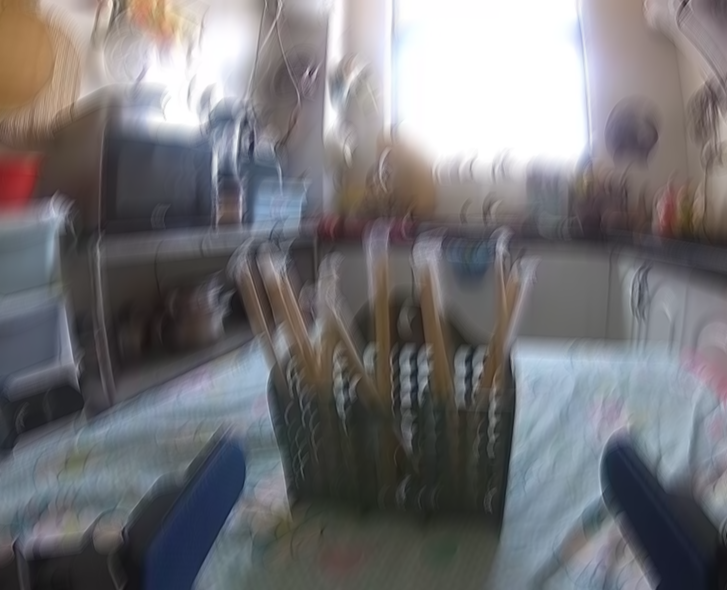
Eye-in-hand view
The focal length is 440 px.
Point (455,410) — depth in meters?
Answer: 0.28
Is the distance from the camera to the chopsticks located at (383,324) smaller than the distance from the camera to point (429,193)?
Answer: yes
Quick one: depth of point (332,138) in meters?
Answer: 2.21
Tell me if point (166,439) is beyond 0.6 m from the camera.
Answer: no
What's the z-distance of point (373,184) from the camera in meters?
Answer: 2.04
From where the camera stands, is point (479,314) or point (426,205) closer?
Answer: point (479,314)
